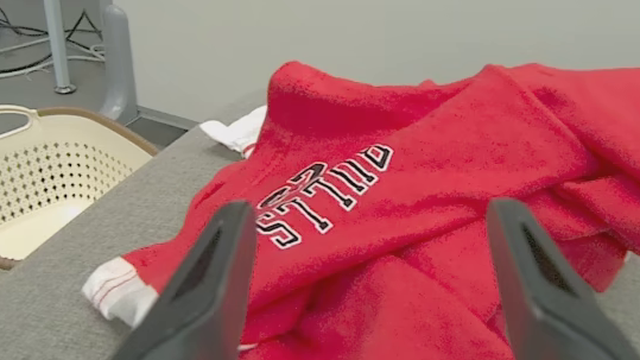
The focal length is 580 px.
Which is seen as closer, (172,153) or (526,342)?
(526,342)

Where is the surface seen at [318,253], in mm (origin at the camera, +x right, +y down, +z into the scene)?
(0, 25, 199)

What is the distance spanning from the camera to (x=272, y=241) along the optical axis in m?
0.21

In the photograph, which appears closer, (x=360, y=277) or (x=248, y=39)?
(x=360, y=277)

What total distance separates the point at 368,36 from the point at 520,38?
0.20m

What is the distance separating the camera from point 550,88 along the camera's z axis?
0.719 ft

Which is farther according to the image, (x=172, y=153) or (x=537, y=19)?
(x=537, y=19)

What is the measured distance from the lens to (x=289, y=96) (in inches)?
10.17

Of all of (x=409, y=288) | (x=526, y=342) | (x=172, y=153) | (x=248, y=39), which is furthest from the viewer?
(x=248, y=39)

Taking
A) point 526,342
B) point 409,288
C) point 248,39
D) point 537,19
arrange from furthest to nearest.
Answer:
point 248,39 → point 537,19 → point 409,288 → point 526,342

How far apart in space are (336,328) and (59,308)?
0.466 feet

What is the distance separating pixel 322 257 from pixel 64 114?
711 millimetres

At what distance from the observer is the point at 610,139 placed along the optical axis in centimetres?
20.6

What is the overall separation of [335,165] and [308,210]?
26mm

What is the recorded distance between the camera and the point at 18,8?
58.84 inches

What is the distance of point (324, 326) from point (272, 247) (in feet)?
0.10

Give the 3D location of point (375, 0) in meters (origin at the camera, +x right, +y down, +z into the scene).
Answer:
(0.073, -0.233, 0.747)

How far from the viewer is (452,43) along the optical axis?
737 mm

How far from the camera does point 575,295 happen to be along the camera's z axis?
80mm

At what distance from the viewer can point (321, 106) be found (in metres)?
0.25

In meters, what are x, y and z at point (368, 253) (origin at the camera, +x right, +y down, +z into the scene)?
(0.017, 0.025, 0.199)

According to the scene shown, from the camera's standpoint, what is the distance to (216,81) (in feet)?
2.98

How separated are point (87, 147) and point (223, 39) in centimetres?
24.1
